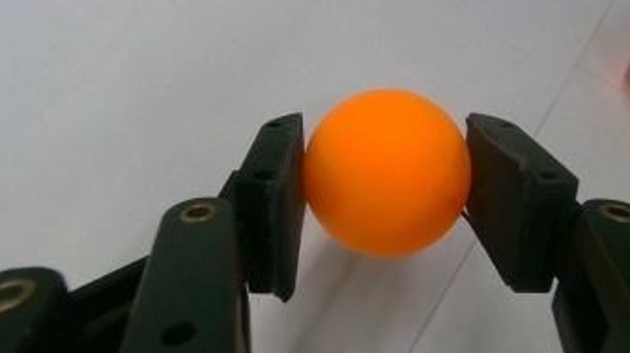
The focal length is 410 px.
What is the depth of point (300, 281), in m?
0.13
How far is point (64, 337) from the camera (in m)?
0.06
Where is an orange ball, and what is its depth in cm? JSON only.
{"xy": [387, 172], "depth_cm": 8.3}
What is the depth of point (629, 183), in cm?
15.3
